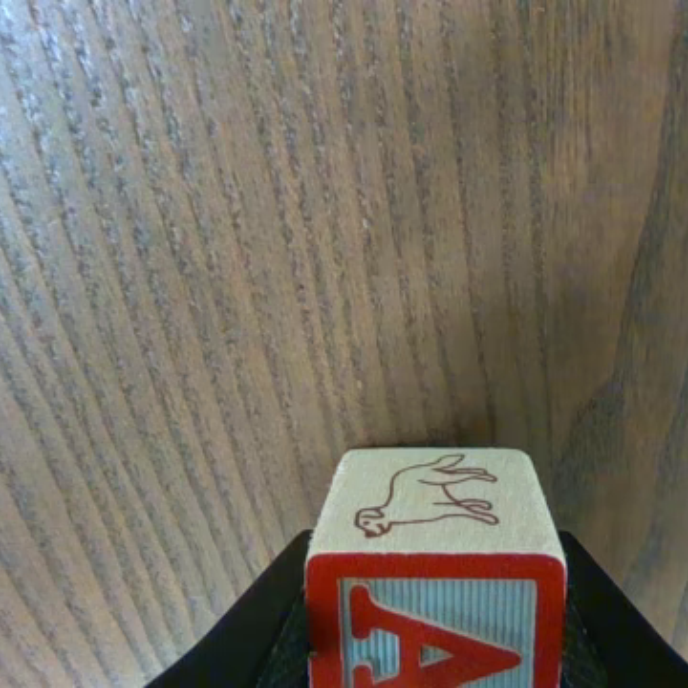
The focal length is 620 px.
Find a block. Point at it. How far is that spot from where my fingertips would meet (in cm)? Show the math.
Where the fingertips would meet: at (422, 565), depth ≈ 9.5 cm
Block: at (434, 562), depth ≈ 7.0 cm
Ahead = object depth - fingertip depth = 7.0 - 9.5 = -2.5 cm
Right of the fingertips ≈ 0.2 cm
Down from the fingertips ≈ -0.9 cm
Total distance = sqrt(ahead^2 + right^2 + down^2) = sqrt((-2.5)^2 + 0.2^2 + (-0.9)^2) = 2.7 cm
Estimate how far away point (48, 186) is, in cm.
7.2
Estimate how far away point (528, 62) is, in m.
0.080
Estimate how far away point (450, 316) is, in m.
0.093
